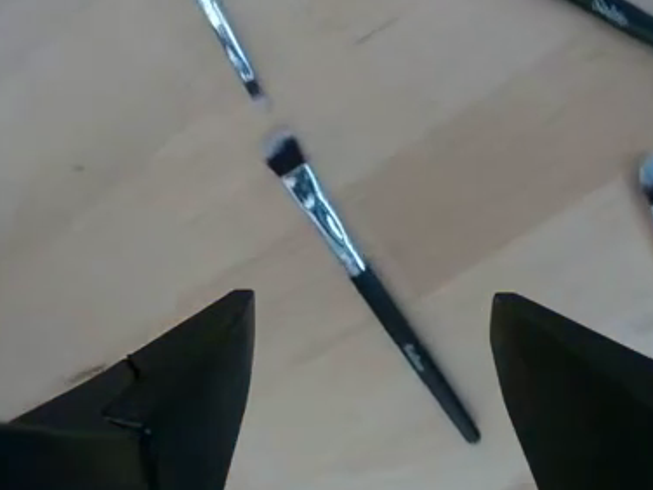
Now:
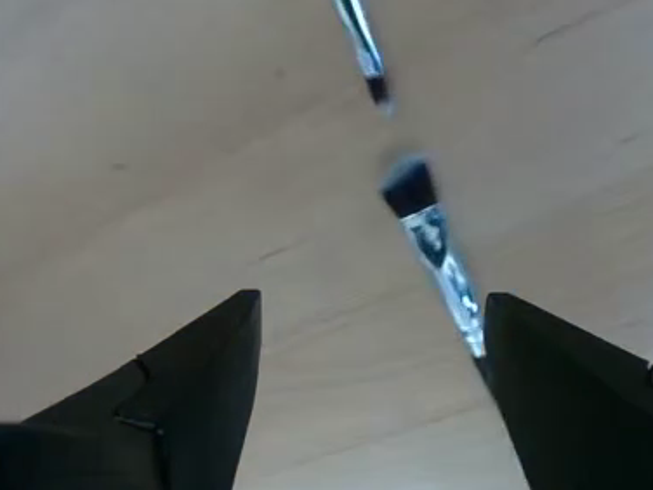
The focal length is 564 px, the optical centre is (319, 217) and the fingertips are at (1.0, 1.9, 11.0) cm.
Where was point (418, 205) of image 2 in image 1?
[293, 166]
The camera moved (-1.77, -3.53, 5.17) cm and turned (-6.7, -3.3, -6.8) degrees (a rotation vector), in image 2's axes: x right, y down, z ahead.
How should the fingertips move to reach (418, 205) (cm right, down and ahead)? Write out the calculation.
Same point in image 1: (293, 166)
Lens distortion: small
Corrected for the turn = (293, 166) rotated by (6.7, 3.3, 6.8) degrees = (336, 98)
Shift in y = 98 - 205 = -107 px
Pixels from centre = 98 - 217 = -119 px
Depth = (focal length · move down - pixels from centre · move ahead) / shift = (564 · (-3.53) - (-119) · 5.17) / (-107) = (-1990.92 - (-615.23)) / (-107) = -1375.69 / (-107) = 12.9 cm
Right of the camera = (x - centre x) · depth / focal length = (418 - 319) · 12.9 / 564 = 2.3 cm
Down from the camera = (y - centre y) · depth / focal length = (205 - 217) · 12.9 / 564 = -0.3 cm
From the fingertips = (right, down, depth) - fingertips = (2.3, -0.3, 12.9) - (1.0, 1.9, 11.0) = (1.3, -2.2, 1.9) cm
Would the fingertips close on that exact spot? no
